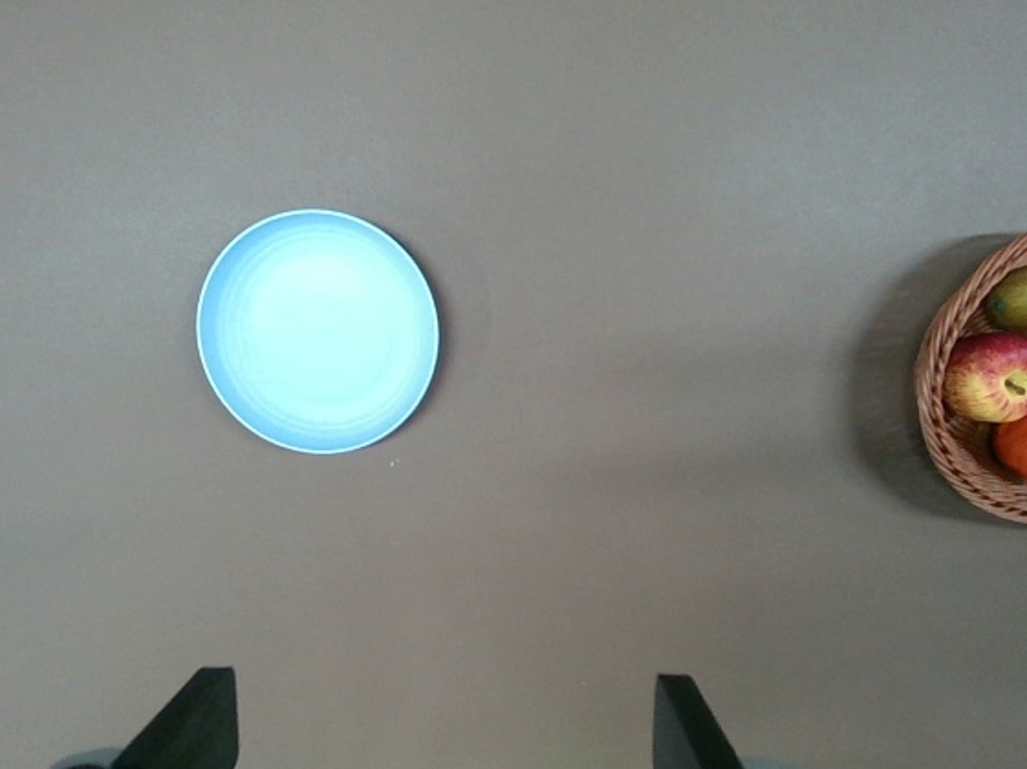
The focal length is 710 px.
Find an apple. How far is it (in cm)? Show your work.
Pixel: (998, 376)
Edges: (999, 334), (999, 423)
Size in the image = 423 − 334 = 89 px
Physical size ≈ 7.0 cm
Depth = focal length × physical size / size in the image = 710 × 7.0 / 89 = 55.8 cm
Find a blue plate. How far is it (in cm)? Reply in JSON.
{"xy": [319, 330], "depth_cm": 59.7}
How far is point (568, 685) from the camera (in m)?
0.68
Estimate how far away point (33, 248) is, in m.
0.59
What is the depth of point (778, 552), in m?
0.65
